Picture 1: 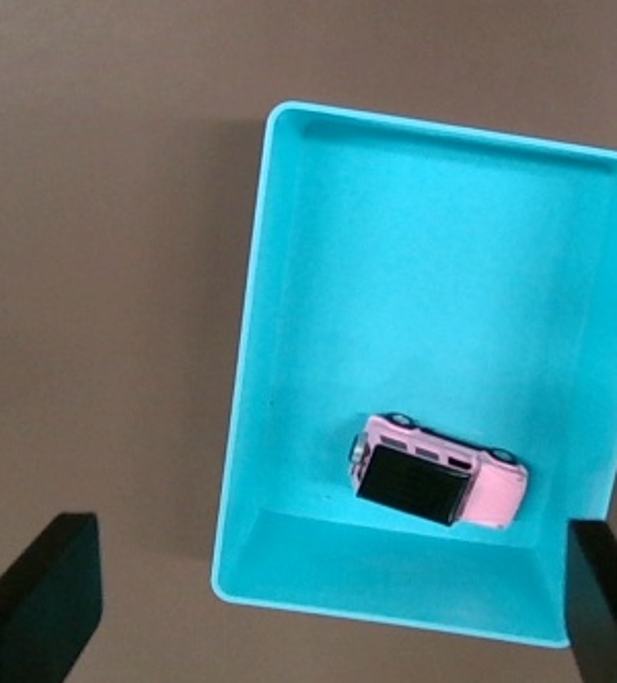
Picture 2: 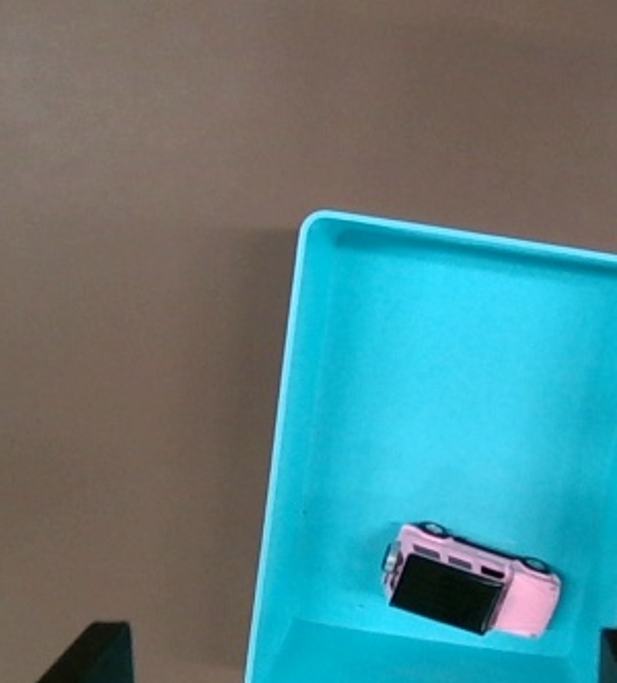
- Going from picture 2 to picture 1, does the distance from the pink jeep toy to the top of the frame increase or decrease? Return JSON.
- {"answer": "decrease"}
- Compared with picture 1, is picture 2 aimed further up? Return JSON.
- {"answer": "yes"}
